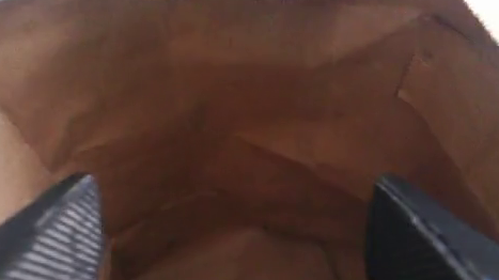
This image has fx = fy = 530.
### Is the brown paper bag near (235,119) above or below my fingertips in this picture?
above

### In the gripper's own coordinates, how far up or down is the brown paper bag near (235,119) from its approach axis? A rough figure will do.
down by 0.03 metres

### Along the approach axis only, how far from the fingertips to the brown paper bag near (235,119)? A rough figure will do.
0.15 metres

